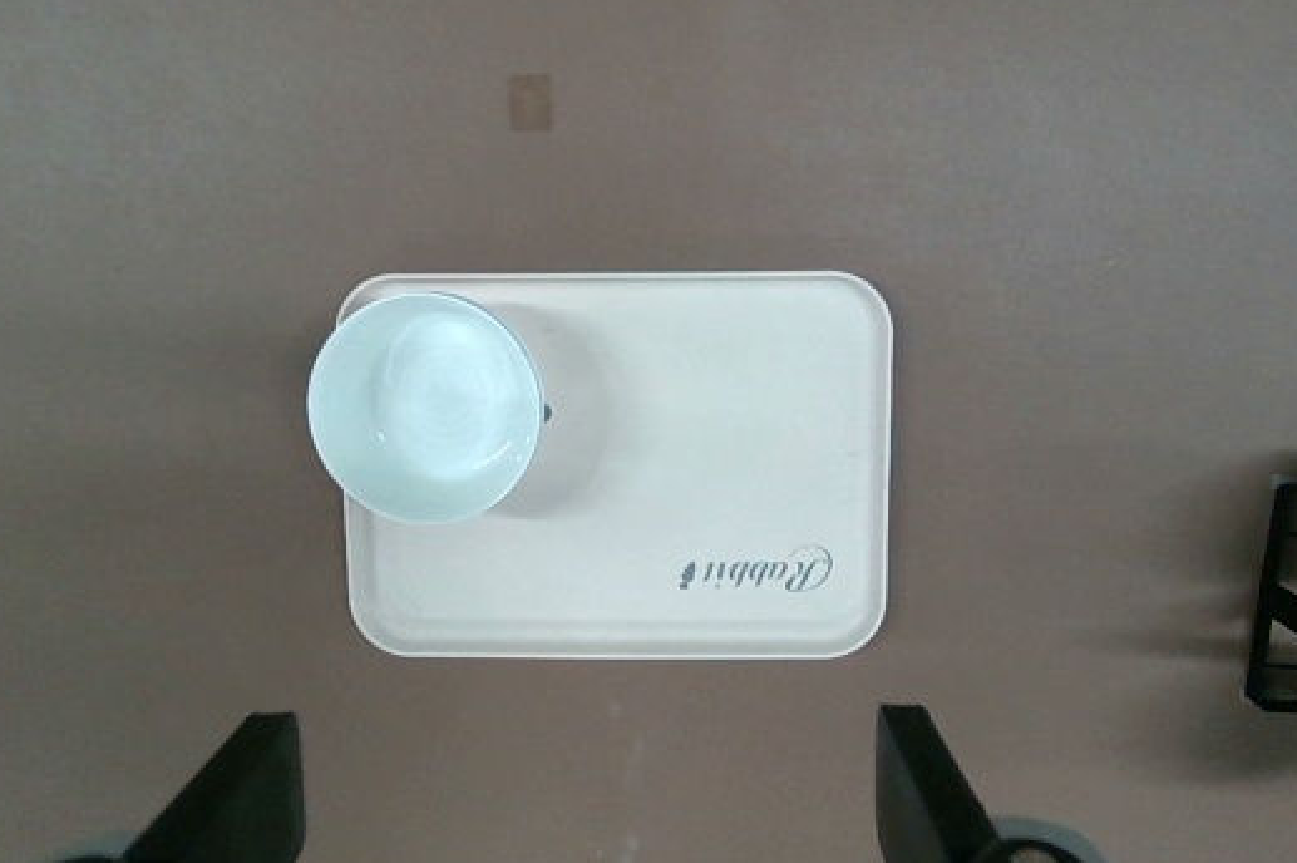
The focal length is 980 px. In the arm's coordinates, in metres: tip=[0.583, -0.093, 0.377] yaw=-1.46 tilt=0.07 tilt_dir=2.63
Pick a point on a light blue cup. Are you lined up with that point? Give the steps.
Light blue cup: at (427, 405)
Spot straight below the gripper: (664, 372)
Offset right in the image ≈ -0.129 m
Offset up in the image ≈ -0.014 m
Image right, in the arm's axes = (cos(yaw), sin(yaw)) = (cos(-1.46), sin(-1.46)) = (0.111, -0.994)
Image up, in the arm's axes = (-sin(yaw), cos(yaw)) = (0.994, 0.111)
Move = offset right × image right + offset up × image up = -0.129 × (0.111, -0.994) + (-0.014) × (0.994, 0.111) = (-0.028, 0.127) m
New position = tip + move = (0.583, -0.093) + (-0.028, 0.127) = (0.555, 0.034) m
Distance to move = √((-0.028)² + 0.127²) = 0.130 m
Lined up (within 0.02 m)? 0.130 ≥ 0.02, so no
